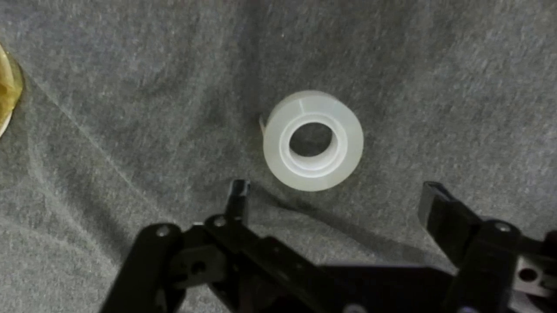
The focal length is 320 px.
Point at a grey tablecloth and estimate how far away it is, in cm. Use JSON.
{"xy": [457, 108], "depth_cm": 18.2}
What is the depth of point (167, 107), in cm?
18.5
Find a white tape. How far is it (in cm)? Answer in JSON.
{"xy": [315, 182], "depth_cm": 18.5}
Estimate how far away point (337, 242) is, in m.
0.215
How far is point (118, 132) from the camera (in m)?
0.189
